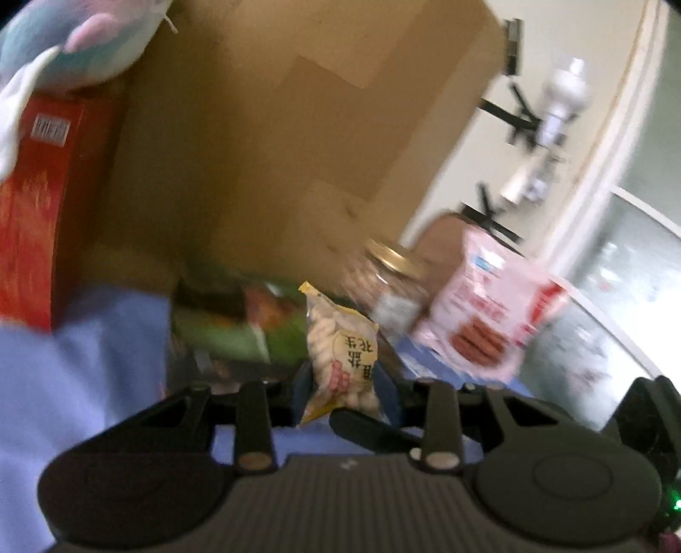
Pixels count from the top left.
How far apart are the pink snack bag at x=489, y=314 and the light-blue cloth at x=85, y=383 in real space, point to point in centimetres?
Just about 53.5 cm.
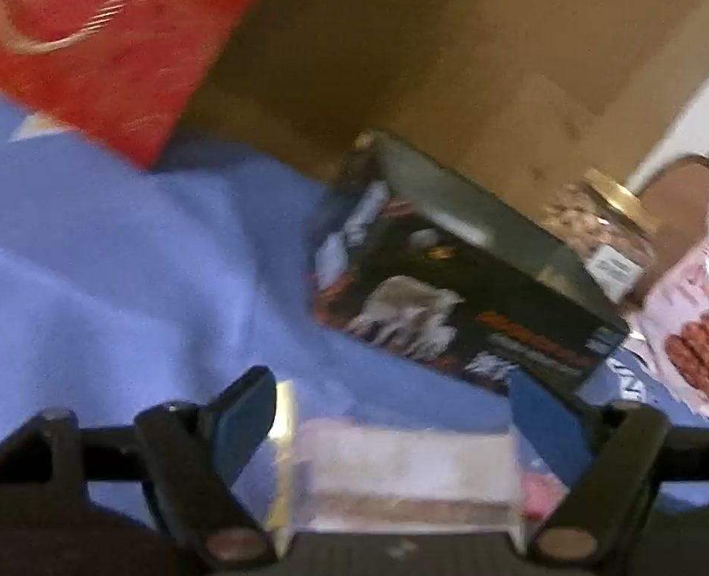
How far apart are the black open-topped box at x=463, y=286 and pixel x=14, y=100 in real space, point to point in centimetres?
Just about 27.3 cm.
